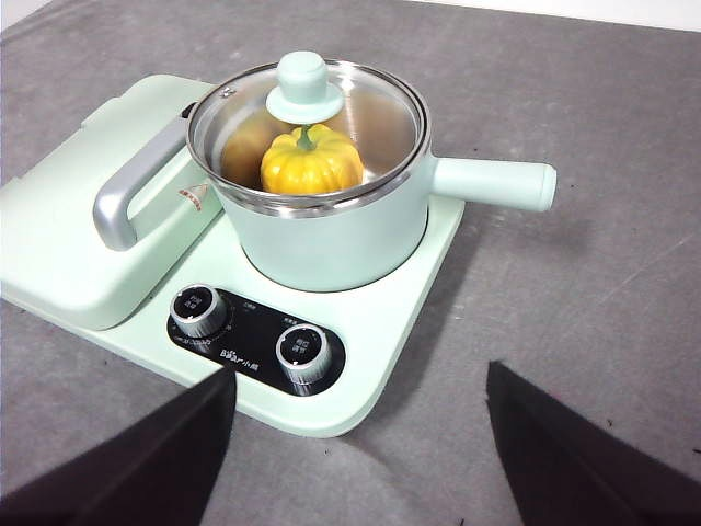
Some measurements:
Question: Which direction, left or right, should a viewer glance to move from the handle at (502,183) over to the glossy yellow pumpkin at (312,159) in this picture? Return JSON.
Answer: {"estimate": "left"}

Question: If the image were mirrored left to right before planning, on which side, right or left, would the handle appear? Return JSON.
Answer: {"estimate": "left"}

